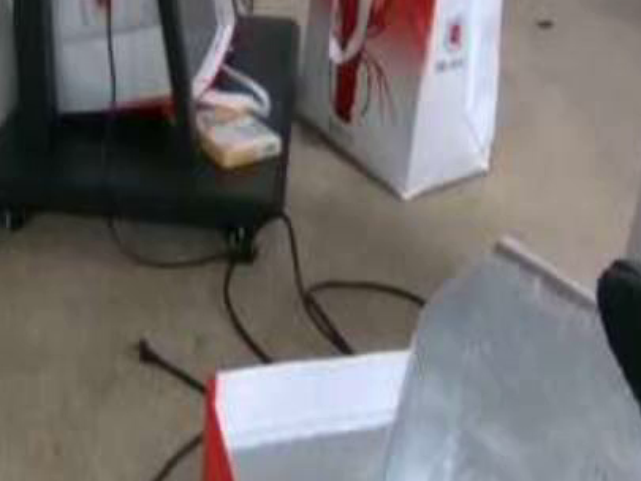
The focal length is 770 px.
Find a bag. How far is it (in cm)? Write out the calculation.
Location: (402, 37)
Edge pixels: (309, 25), (499, 46)
Apparent size = √((499 - 309)² + (46 - 25)²) = 191 px
True size ≈ 29.4 cm
Depth = focal length × true size / apparent size = 770 × 29.4 / 191 = 118.5 cm
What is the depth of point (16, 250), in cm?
99.7
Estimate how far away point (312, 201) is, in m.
1.129
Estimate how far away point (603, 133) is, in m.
1.361
